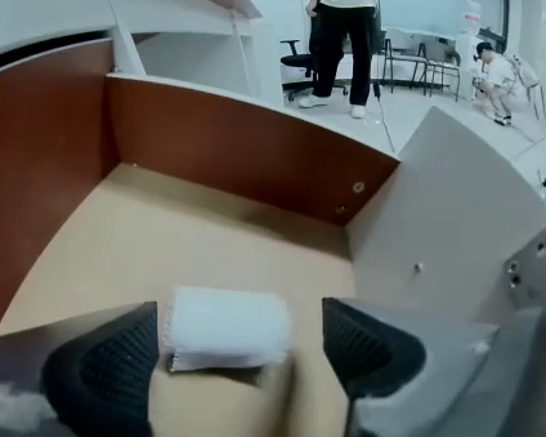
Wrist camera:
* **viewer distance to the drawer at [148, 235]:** 5.0 inches
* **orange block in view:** No
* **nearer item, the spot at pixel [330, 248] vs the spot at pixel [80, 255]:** The spot at pixel [80, 255]
